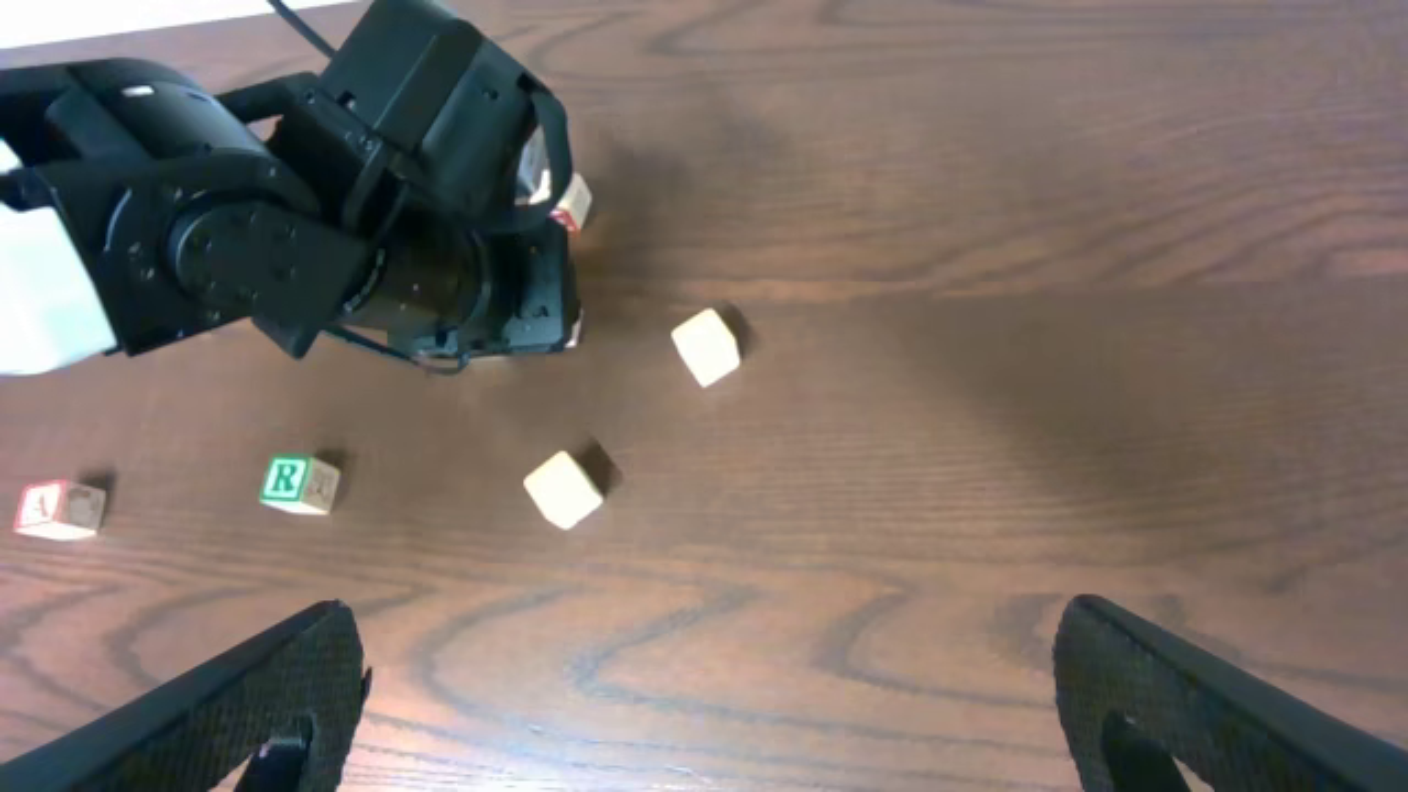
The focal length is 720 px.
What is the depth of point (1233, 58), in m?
0.475
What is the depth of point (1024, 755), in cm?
34.7
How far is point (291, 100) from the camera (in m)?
0.259
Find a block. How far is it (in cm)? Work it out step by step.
Pixel: (559, 485)
Opposite edges: (541, 464), (584, 518)
Apparent size = sqrt((584 - 541)^2 + (518 - 464)^2) = 69 px
Actual size: about 4.1 cm
Depth = focal length * actual size / apparent size = 720 * 4.1 / 69 = 42.8 cm
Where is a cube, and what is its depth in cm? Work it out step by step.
Pixel: (300, 480)
Opposite edges: (293, 510), (308, 455)
Apparent size = sqrt((308 - 293)^2 + (510 - 455)^2) = 57 px
Actual size: about 3.4 cm
Depth = focal length * actual size / apparent size = 720 * 3.4 / 57 = 42.9 cm
